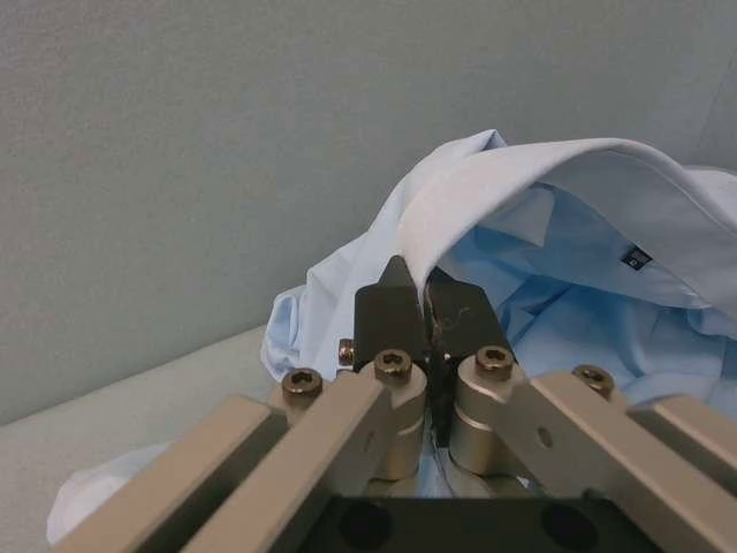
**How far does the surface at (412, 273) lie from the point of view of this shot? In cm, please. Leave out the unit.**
17.2

